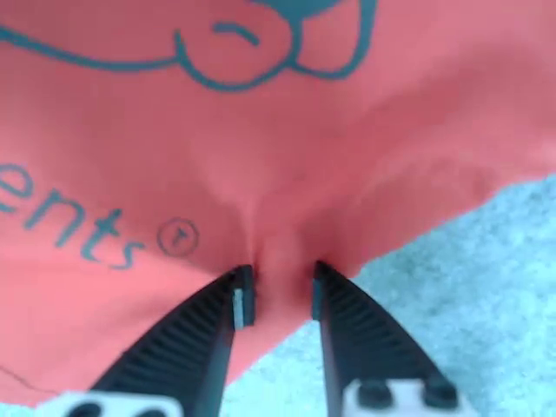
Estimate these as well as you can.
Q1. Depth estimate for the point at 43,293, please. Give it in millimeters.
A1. 128 millimeters

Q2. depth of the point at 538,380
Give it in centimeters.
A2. 21.6 centimeters

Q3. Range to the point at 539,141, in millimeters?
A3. 116 millimeters

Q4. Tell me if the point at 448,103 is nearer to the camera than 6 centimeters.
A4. No

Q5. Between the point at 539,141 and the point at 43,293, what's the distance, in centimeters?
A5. 16.2 centimeters

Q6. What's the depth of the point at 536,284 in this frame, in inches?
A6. 6.6 inches

